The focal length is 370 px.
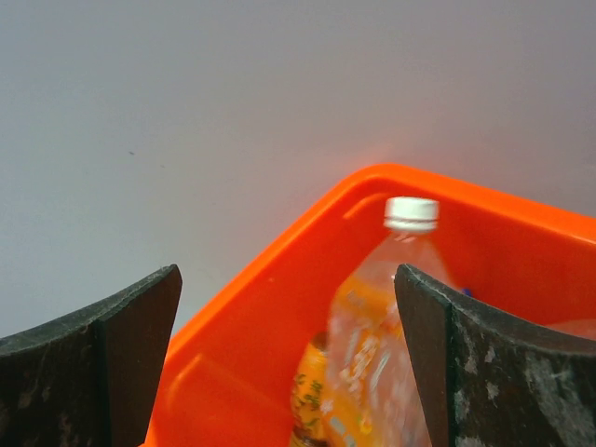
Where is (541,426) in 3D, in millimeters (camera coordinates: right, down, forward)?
(42, 35, 63)

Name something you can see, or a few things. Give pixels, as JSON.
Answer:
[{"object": "orange-labelled bottle", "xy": [386, 318]}]

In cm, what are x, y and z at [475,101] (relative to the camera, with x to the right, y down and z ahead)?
(14.0, -10.1, 29.1)

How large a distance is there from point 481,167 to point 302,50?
0.187 m

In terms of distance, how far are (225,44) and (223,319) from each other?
8.87 inches

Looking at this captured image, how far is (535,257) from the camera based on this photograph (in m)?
0.237

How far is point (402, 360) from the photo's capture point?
0.233m

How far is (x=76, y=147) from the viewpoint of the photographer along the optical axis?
0.359 meters

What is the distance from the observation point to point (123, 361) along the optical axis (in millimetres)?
102

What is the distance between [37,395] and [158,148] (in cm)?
31.5

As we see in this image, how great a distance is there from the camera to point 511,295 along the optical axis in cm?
28.5

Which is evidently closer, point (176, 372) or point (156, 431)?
point (156, 431)

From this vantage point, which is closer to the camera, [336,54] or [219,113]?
[336,54]

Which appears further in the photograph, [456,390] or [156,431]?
[156,431]

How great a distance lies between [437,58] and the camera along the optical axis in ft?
0.902

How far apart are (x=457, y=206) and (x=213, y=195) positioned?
238 millimetres

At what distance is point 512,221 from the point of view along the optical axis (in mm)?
234

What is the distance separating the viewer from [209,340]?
313 millimetres
